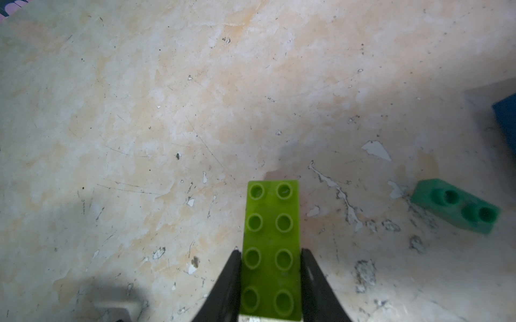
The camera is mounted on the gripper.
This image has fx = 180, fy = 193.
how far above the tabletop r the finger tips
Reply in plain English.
I'd estimate 46 millimetres.
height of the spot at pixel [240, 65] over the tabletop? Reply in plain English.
It's 0 millimetres up.
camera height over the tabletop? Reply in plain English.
It's 146 millimetres up.
